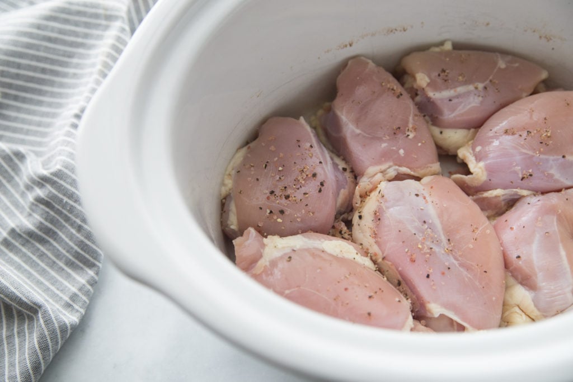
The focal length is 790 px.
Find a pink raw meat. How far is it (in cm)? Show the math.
Pixel: (324, 278)
Edge pixels: (235, 240), (422, 328)
Span in pixels = √((422 - 235)² + (328 - 240)²) = 207 px
Real span ≈ 10.0 cm
Depth = focal length · real span / span in pixels = 790 · 10.0 / 207 = 38.2 cm
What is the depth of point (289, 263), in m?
0.39
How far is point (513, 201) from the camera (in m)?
0.44
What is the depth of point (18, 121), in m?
0.50
